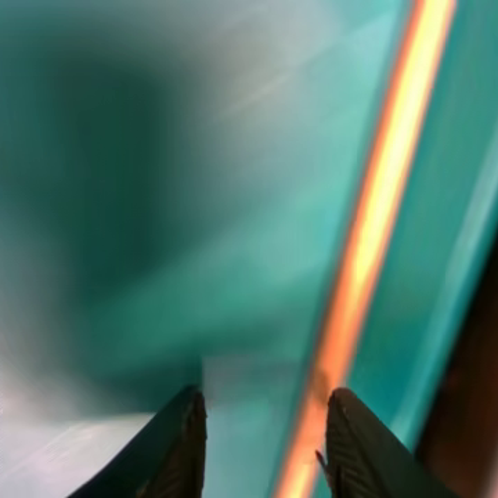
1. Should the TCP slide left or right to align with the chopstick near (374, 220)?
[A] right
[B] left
A
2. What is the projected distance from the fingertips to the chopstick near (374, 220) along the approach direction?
2.0 centimetres
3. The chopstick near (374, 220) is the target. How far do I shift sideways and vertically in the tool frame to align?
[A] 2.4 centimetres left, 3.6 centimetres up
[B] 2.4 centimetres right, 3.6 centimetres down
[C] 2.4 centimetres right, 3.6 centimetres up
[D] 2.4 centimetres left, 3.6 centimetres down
C
